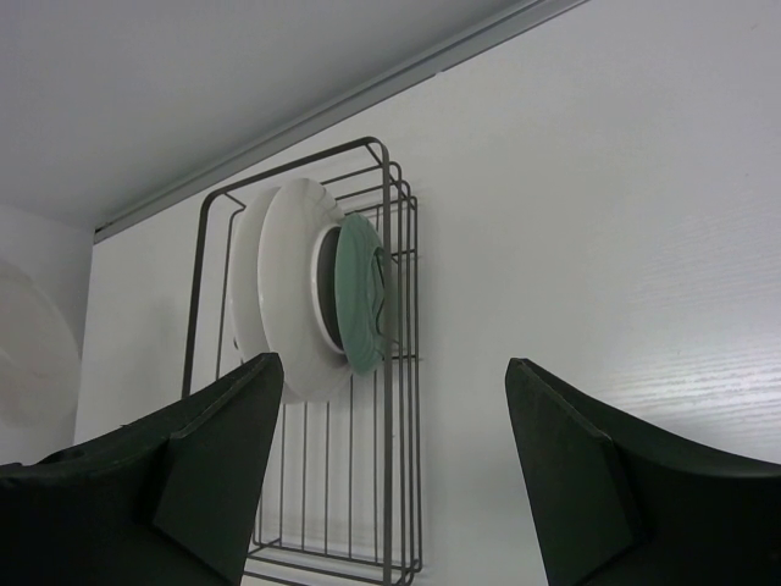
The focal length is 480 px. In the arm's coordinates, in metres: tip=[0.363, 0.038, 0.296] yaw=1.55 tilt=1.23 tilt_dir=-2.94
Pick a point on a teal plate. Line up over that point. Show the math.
Teal plate: at (359, 286)
Where the gripper would land: (586, 418)
Offset right in the picture ≈ -0.143 m
Offset up in the picture ≈ 0.107 m
Picture right, in the arm's axes = (cos(yaw), sin(yaw)) = (cos(1.55), sin(1.55)) = (0.021, 1.000)
Picture up, in the arm's axes = (-sin(yaw), cos(yaw)) = (-1.000, 0.021)
Move = offset right * picture right + offset up * picture up = -0.143 * (0.021, 1.000) + 0.107 * (-1.000, 0.021) = (-0.110, -0.141) m
New position = tip + move = (0.363, 0.038) + (-0.110, -0.141) = (0.253, -0.103) m
Length of the move = sqrt((-0.110)^2 + (-0.141)^2) = 0.179 m
Lined up to begin with (within 0.02 m)? 0.179 >= 0.02, so no
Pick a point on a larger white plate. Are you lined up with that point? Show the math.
Larger white plate: at (302, 210)
Where the gripper would land: (586, 418)
Offset right in the picture ≈ -0.170 m
Offset up in the picture ≈ 0.165 m
Picture right, in the arm's axes = (cos(yaw), sin(yaw)) = (cos(1.55), sin(1.55)) = (0.021, 1.000)
Picture up, in the arm's axes = (-sin(yaw), cos(yaw)) = (-1.000, 0.021)
Move = offset right * picture right + offset up * picture up = -0.170 * (0.021, 1.000) + 0.165 * (-1.000, 0.021) = (-0.169, -0.167) m
New position = tip + move = (0.363, 0.038) + (-0.169, -0.167) = (0.194, -0.129) m
Length of the move = sqrt((-0.169)^2 + (-0.167)^2) = 0.238 m
Lined up (within 0.02 m)? 0.238 >= 0.02, so no
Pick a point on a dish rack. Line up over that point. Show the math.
Dish rack: at (339, 509)
Where the gripper would land: (586, 418)
Offset right in the picture ≈ -0.252 m
Offset up in the picture ≈ -0.080 m
Picture right, in the arm's axes = (cos(yaw), sin(yaw)) = (cos(1.55), sin(1.55)) = (0.021, 1.000)
Picture up, in the arm's axes = (-sin(yaw), cos(yaw)) = (-1.000, 0.021)
Move = offset right * picture right + offset up * picture up = -0.252 * (0.021, 1.000) + (-0.080) * (-1.000, 0.021) = (0.075, -0.254) m
New position = tip + move = (0.363, 0.038) + (0.075, -0.254) = (0.438, -0.216) m
Length of the move = sqrt(0.075^2 + (-0.254)^2) = 0.265 m
Lined up to begin with (within 0.02 m)? 0.265 >= 0.02, so no
